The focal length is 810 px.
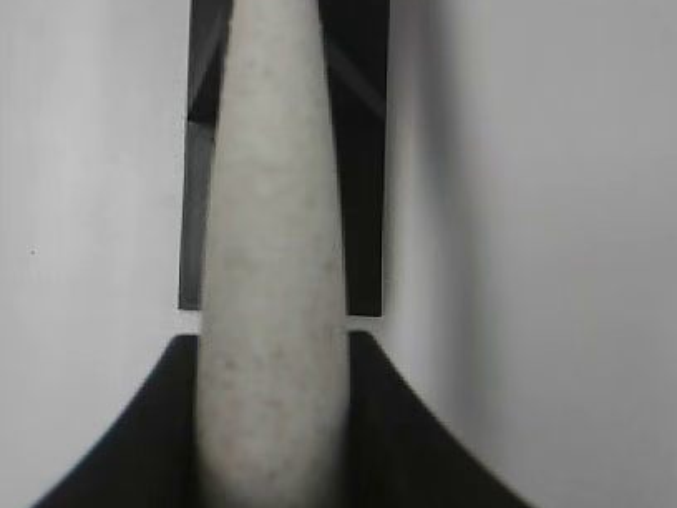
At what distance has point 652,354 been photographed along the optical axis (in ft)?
1.028

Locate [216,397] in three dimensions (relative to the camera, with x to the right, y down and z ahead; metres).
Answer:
(-0.014, 0.016, 0.093)

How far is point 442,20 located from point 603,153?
0.077 metres

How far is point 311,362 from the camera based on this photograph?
9.4 centimetres

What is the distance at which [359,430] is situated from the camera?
97 millimetres

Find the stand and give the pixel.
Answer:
[367,9]

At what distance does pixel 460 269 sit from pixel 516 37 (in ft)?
0.290

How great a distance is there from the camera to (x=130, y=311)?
1.001 feet

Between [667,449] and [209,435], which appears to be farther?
[667,449]

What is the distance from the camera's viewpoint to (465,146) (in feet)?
1.007

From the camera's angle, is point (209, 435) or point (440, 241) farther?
point (440, 241)

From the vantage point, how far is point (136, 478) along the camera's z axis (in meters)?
0.080

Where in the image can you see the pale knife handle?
[271,193]

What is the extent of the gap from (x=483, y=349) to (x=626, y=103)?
10.4 cm

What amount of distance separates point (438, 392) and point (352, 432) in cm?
22.3

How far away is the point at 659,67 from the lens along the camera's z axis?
306mm

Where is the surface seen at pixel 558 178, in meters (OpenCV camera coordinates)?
(0.081, -0.028, 0.308)

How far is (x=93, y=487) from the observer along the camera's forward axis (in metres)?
0.078
